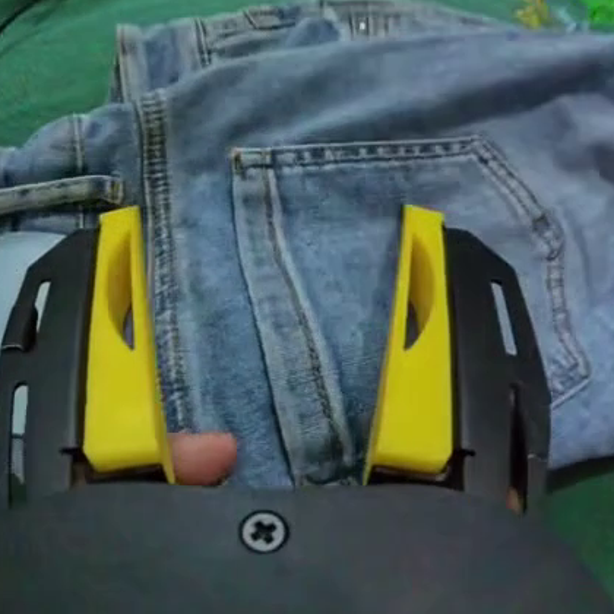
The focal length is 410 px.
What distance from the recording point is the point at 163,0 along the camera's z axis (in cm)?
25.8

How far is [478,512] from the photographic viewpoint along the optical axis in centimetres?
5.8

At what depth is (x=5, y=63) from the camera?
0.781 feet

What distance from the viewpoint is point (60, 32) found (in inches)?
9.73

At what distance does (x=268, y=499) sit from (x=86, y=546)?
0.028 meters

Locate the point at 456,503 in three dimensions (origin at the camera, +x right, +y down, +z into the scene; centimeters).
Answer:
(2.3, 3.1, 5.9)

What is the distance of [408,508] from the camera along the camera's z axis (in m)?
0.058

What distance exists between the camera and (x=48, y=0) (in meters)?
0.251

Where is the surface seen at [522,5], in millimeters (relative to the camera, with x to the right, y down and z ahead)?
(210, -266, 284)

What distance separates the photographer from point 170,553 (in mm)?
52

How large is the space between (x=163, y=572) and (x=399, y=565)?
32mm

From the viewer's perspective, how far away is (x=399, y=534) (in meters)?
0.056

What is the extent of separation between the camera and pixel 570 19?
0.286 metres

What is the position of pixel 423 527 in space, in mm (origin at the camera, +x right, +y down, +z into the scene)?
(17, 33, 57)
